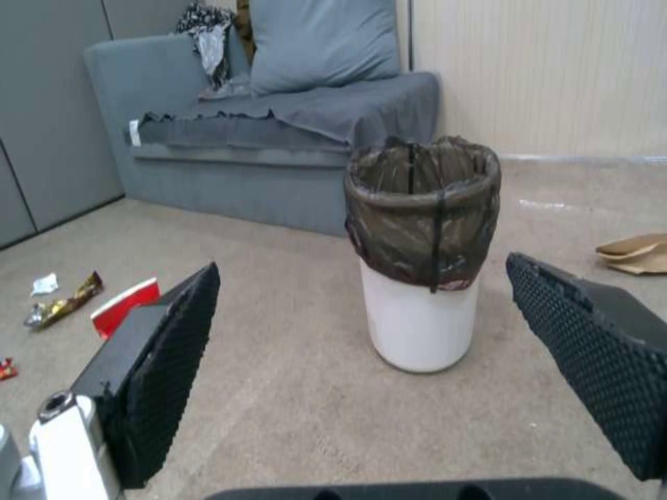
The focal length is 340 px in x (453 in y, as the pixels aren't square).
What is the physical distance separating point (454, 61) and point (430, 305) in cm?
119.3

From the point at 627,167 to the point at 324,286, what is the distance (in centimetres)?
118.0

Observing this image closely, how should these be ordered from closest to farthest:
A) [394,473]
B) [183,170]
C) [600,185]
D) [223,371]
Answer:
[394,473] → [223,371] → [600,185] → [183,170]

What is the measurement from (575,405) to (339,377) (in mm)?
329

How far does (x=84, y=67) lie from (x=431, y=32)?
5.081ft

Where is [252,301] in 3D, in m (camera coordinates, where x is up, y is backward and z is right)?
(-0.079, -0.784, -0.183)

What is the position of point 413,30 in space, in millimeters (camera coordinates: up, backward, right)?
(729, -1455, 353)

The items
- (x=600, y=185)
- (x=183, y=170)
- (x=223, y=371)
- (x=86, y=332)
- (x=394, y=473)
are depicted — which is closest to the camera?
(x=394, y=473)

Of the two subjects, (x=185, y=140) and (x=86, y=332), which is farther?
(x=185, y=140)

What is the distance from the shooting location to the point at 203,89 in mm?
1805

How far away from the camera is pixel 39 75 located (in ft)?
4.578

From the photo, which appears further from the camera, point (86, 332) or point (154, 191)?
point (154, 191)

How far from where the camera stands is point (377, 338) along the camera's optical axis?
0.567 meters

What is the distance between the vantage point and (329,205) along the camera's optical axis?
1030 mm

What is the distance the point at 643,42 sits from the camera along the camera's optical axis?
1110 millimetres

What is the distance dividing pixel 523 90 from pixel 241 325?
1.278 metres

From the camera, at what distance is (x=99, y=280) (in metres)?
0.963

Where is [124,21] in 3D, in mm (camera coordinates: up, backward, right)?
(859, -1637, -1016)

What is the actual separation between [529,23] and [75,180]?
1957 millimetres

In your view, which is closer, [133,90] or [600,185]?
[600,185]

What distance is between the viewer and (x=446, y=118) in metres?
1.514

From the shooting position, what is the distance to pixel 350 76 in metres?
1.386

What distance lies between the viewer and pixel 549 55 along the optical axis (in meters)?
1.246
